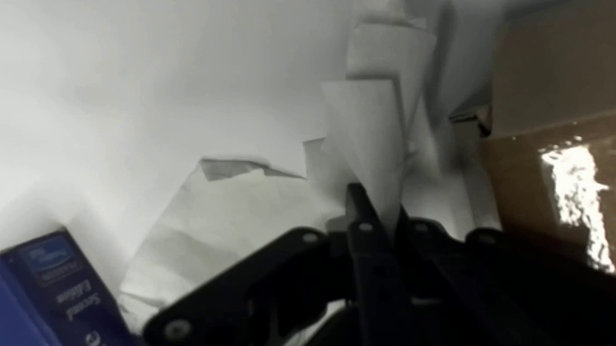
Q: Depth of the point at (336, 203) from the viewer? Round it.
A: 0.17 metres
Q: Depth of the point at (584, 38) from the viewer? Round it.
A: 0.13 metres
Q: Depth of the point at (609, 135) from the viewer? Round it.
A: 0.13 metres
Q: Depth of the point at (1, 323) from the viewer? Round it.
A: 0.17 metres
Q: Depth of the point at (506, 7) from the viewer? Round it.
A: 0.17 metres
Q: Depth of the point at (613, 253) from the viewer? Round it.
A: 0.13 metres
